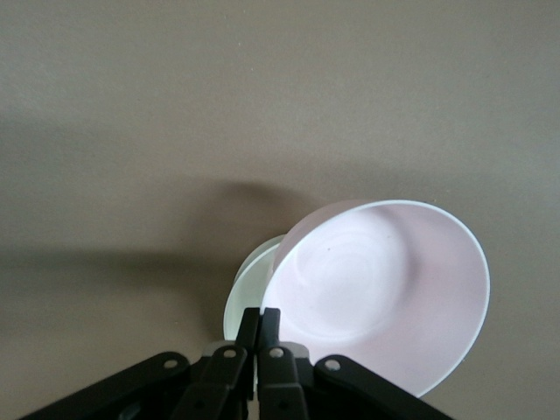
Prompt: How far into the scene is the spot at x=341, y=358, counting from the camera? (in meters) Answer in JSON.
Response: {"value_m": 0.113}

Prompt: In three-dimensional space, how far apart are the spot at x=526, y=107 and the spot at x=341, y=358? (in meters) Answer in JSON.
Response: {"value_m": 0.299}

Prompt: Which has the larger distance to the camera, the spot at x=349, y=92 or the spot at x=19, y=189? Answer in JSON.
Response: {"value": "spot at x=349, y=92"}

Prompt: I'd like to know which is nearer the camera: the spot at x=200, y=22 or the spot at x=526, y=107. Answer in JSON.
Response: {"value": "spot at x=200, y=22"}

